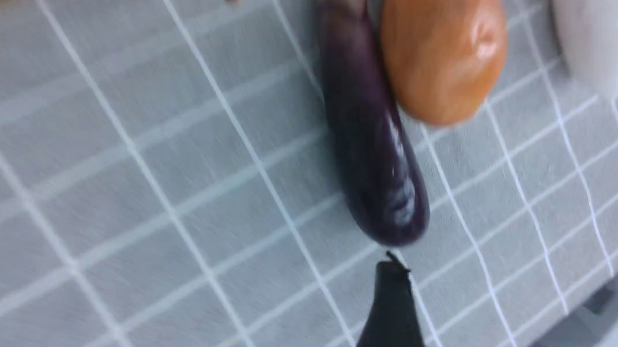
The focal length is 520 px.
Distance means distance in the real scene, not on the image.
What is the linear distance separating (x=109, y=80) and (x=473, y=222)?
8.78 inches

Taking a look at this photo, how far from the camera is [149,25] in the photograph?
0.24 meters

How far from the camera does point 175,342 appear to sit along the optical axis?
0.853 ft

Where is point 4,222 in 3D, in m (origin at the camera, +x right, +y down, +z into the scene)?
(-0.128, 0.021, 0.225)

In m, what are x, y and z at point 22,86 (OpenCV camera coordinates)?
(-0.120, -0.037, 0.223)

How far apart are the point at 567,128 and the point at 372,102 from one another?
169 mm

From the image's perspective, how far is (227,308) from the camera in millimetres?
268

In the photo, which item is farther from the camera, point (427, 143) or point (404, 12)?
point (427, 143)

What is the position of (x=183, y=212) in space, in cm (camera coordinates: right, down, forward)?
(-6.0, 1.9, 25.3)

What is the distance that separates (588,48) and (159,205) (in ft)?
0.84

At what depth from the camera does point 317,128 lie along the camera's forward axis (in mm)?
274

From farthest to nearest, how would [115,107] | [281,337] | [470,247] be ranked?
[470,247]
[281,337]
[115,107]

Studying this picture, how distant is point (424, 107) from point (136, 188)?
5.56 inches

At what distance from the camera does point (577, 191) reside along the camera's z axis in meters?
0.35

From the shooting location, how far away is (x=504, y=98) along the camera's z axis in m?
0.32

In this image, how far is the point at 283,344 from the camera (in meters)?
0.28

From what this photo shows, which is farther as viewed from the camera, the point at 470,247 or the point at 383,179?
the point at 470,247

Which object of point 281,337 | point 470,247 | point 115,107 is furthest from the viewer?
point 470,247

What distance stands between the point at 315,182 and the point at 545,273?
0.19 m

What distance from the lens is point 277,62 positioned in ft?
0.86

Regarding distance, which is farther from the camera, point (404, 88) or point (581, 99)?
point (581, 99)

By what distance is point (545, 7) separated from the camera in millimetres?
322

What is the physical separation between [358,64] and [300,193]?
0.07 meters
